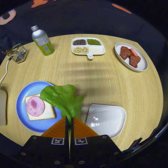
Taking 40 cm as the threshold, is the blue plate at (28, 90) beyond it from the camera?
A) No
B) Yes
A) No
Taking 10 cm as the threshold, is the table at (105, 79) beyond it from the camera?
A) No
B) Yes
B) Yes
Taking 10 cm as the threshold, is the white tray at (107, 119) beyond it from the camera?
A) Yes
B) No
A) Yes
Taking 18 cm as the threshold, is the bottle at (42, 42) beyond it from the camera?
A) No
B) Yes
B) Yes
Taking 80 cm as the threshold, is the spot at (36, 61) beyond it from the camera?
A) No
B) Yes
A) No
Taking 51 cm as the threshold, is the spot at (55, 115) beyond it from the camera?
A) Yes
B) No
B) No
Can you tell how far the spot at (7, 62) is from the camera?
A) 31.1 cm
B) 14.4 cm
A) 31.1 cm
